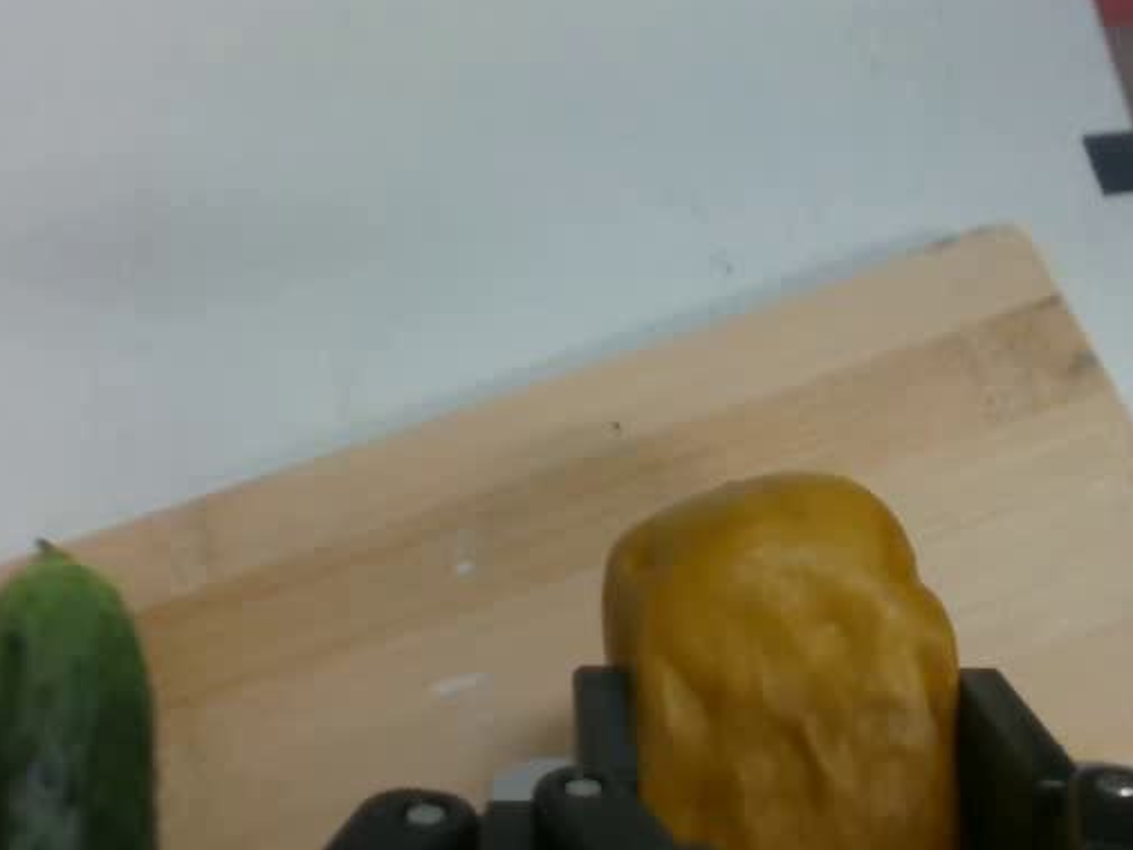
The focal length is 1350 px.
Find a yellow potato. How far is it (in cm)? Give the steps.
Location: (790, 698)
Edge pixels: (639, 738), (957, 698)
Size in the image = √((957 - 639)² + (738 - 698)²) = 321 px
Actual size ≈ 4.0 cm
Distance = focal length · actual size / size in the image = 1350 · 4.0 / 321 = 16.8 cm
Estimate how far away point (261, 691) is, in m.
0.280
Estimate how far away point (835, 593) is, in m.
0.170
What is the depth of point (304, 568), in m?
0.289
